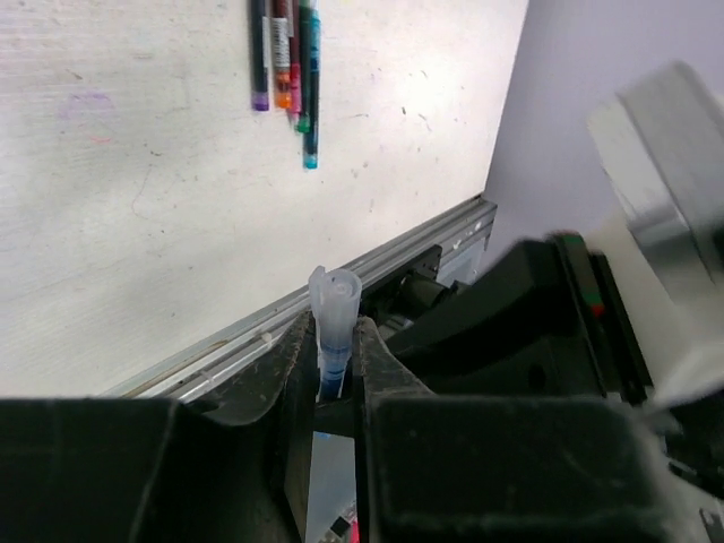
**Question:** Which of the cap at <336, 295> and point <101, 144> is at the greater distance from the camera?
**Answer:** point <101, 144>

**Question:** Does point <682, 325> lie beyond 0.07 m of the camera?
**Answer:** yes

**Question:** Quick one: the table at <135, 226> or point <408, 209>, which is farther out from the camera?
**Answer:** point <408, 209>

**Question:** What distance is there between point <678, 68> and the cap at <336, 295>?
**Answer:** approximately 0.096 m

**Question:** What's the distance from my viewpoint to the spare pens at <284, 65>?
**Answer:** approximately 0.305 m

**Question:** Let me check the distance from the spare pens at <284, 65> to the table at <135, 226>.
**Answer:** approximately 0.148 m

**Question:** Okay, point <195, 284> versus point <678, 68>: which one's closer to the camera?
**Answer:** point <678, 68>

